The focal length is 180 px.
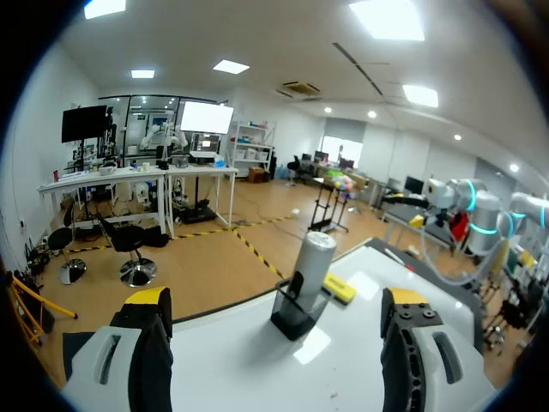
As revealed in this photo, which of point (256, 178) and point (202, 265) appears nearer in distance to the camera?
point (202, 265)

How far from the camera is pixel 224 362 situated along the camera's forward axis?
20.7 centimetres

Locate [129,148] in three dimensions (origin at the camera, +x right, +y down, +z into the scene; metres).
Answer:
(-2.450, -1.037, 2.085)

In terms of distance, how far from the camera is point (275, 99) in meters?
4.575

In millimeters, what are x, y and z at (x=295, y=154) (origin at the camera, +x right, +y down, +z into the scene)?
(531, -1829, 5591)

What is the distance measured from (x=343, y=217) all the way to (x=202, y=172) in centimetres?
274.0

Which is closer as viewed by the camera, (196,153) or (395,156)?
(196,153)

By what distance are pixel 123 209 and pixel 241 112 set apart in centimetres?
373.1

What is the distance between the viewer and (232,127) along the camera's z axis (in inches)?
171.51

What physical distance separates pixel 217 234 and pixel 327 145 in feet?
15.433

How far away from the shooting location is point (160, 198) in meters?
1.520

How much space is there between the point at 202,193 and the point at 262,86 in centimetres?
306.1

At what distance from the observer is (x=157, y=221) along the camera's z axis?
193.9 cm

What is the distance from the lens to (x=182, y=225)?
80.24 inches

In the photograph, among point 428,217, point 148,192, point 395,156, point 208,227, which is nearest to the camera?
point 428,217

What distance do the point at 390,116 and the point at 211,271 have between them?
472.1cm

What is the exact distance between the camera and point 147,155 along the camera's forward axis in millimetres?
2236

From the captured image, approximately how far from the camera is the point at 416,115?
258.9 centimetres

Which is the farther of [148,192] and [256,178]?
[256,178]

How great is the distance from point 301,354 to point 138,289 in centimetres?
138.4

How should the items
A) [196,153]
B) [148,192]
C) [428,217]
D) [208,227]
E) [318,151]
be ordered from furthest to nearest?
1. [318,151]
2. [148,192]
3. [208,227]
4. [196,153]
5. [428,217]

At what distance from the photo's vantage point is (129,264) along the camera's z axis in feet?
3.728

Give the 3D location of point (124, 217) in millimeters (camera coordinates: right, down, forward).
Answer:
(-1856, 64, 1609)
